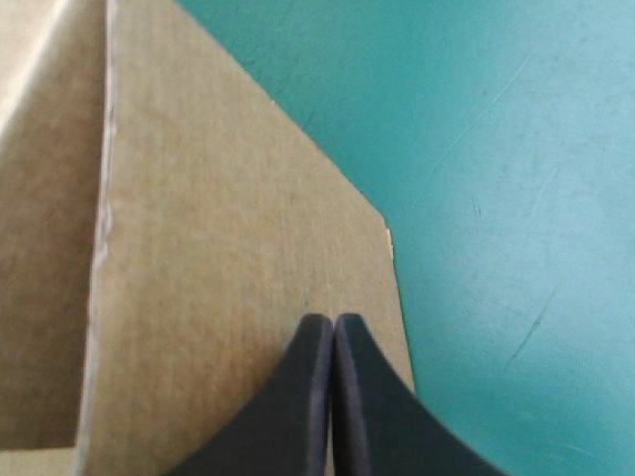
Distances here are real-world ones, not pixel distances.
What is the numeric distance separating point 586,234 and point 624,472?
8.9 cm

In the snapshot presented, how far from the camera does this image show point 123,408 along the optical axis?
0.265 ft

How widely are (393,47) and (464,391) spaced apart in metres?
0.169

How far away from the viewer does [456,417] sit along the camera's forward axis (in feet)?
0.753

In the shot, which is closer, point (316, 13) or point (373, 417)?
point (373, 417)

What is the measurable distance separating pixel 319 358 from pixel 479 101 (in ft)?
0.634

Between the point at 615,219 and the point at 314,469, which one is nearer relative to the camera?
the point at 314,469

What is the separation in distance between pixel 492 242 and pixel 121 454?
193 mm

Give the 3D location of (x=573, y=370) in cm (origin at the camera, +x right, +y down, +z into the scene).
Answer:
(10.0, 5.1, 21.7)

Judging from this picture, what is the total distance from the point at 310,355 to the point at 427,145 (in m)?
0.181

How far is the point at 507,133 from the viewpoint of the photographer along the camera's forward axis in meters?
0.246

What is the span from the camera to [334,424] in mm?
103

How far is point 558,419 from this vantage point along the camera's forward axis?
216mm

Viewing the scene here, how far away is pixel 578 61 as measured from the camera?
0.240 meters

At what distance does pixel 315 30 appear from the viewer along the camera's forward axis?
11.71 inches

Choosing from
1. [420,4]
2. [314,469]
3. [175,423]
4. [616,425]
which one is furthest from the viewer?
[420,4]

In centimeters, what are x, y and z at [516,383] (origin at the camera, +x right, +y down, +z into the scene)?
(8.0, 5.8, 22.4)

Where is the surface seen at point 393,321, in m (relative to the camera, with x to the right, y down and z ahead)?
(0.032, 0.035, 0.230)

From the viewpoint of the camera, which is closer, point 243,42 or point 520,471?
point 520,471

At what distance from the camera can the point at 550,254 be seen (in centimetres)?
22.9

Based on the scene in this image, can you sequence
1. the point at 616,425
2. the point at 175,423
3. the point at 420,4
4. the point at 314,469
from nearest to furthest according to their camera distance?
the point at 314,469 → the point at 175,423 → the point at 616,425 → the point at 420,4

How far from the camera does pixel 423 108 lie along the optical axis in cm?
26.4
